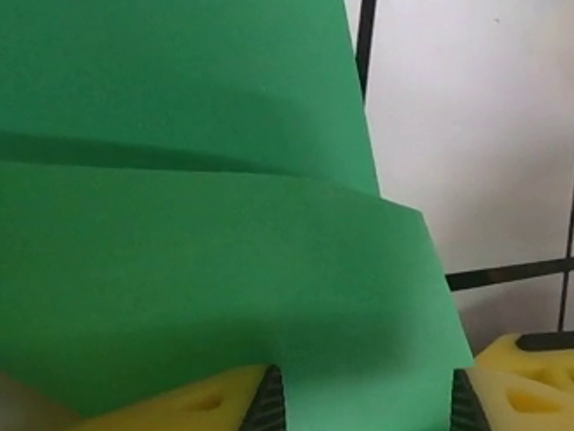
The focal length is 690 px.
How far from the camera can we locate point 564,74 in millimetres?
174

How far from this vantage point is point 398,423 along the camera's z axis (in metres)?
0.112

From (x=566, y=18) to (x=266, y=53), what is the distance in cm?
11.0

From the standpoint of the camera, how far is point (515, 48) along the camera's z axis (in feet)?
0.501

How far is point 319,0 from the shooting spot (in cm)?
10.0

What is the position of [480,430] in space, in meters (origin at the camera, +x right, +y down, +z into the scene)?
(0.021, 0.023, 0.075)

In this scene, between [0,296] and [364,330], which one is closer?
[0,296]

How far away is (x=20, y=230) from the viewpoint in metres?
0.075

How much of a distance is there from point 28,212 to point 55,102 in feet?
0.040

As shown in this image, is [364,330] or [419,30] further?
[419,30]

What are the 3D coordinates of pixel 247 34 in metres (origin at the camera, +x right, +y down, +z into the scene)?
(-0.005, -0.025, 0.093)

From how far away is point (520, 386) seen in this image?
8.2cm

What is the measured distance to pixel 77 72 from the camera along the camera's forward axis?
78 mm

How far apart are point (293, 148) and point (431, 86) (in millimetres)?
43

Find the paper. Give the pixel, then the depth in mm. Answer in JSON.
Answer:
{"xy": [149, 70], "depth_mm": 84}

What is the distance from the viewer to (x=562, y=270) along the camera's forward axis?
0.621 feet

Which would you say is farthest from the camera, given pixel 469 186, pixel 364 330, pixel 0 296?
pixel 469 186

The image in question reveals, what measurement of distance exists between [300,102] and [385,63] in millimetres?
27
